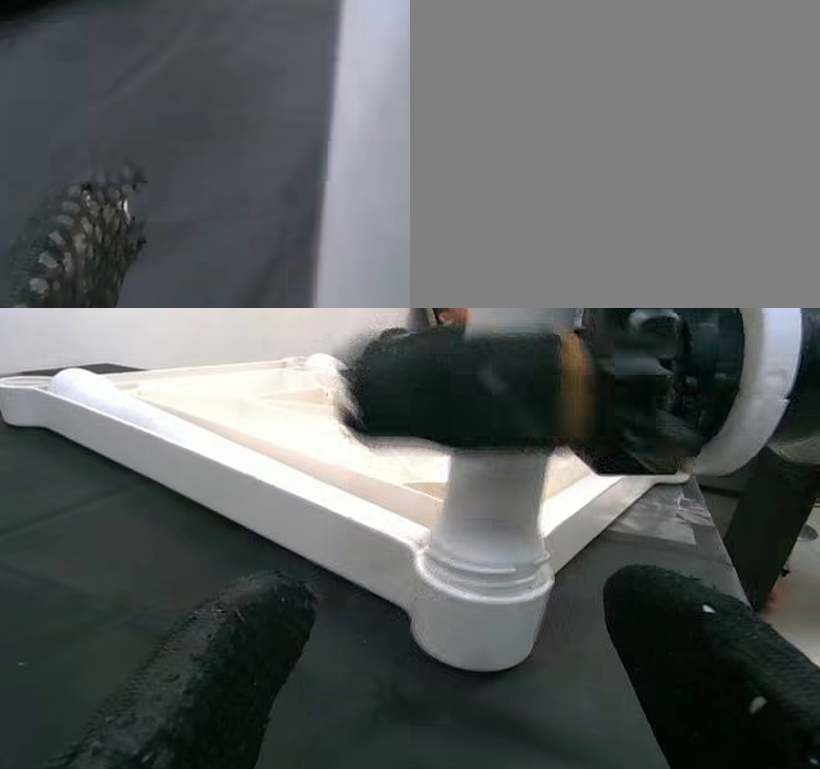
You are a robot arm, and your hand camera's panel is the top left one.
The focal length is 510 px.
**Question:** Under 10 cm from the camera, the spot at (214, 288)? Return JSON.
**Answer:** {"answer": false}

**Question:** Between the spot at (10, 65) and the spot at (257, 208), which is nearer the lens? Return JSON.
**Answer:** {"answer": "spot at (257, 208)"}

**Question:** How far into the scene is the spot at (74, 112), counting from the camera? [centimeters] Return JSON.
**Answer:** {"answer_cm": 38.6}

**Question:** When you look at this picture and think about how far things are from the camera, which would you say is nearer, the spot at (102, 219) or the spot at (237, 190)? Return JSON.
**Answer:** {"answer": "spot at (102, 219)"}

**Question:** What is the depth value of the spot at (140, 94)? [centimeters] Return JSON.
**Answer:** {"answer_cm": 40.2}

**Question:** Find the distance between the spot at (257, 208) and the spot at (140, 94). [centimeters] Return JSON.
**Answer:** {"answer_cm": 15.6}

